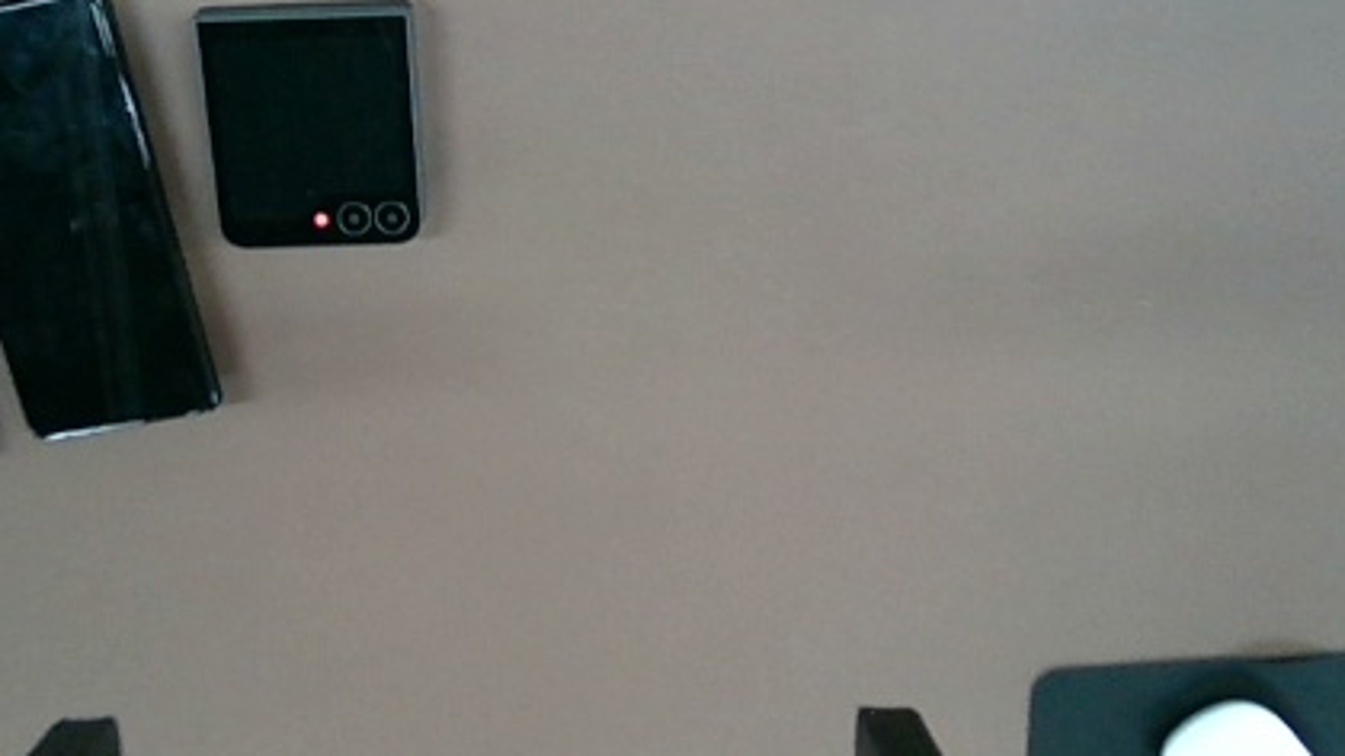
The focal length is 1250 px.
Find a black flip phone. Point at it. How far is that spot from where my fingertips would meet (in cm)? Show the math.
Where the fingertips would meet: at (495, 736), depth ~ 16.4 cm
Black flip phone: at (27, 84), depth ~ 42.6 cm
Ahead = object depth - fingertip depth = 42.6 - 16.4 = 26.2 cm
Right of the fingertips ~ -17.8 cm
Down from the fingertips ~ -12.5 cm
Straight-line distance = sqrt(ahead**2 + right**2 + down**2) = sqrt(26.2**2 + (-17.8)**2 + (-12.5)**2) = 34.1 cm
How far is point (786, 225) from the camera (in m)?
0.455
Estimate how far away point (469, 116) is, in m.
0.441
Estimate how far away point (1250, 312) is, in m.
0.471
